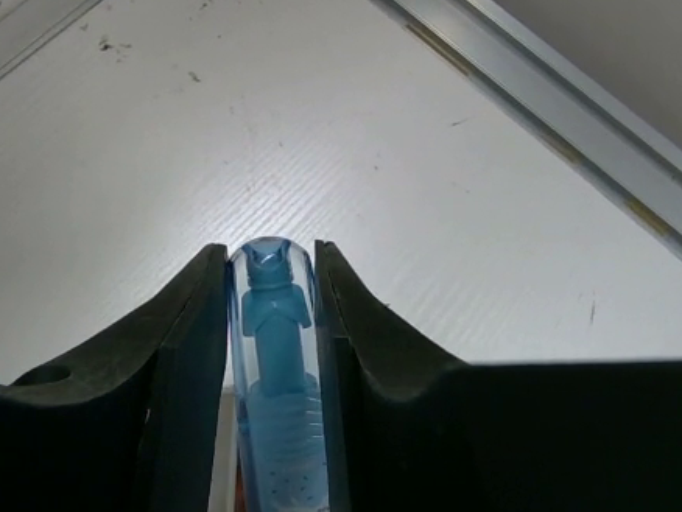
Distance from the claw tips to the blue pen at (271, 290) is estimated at 0.9 cm.
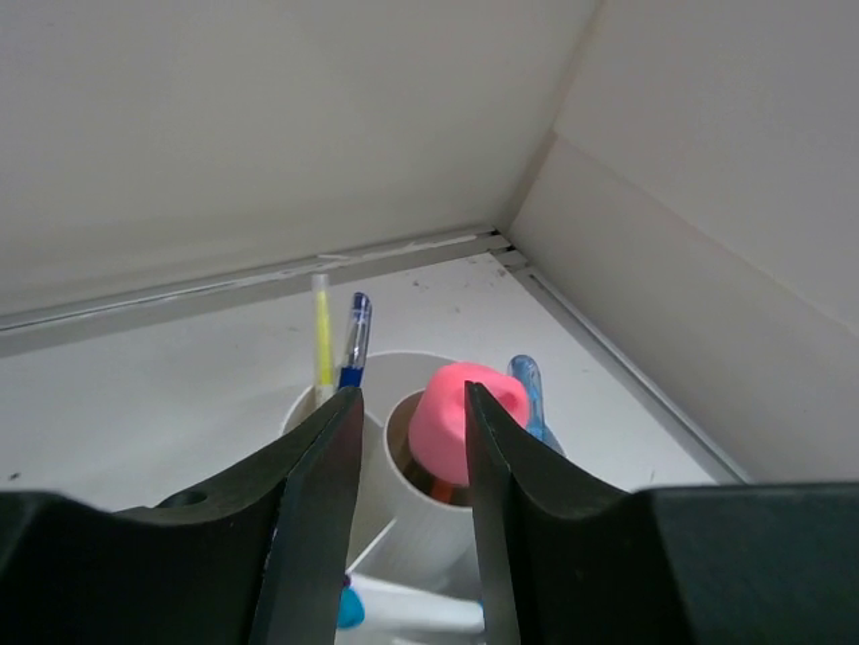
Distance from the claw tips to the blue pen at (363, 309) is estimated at 11.5 cm.
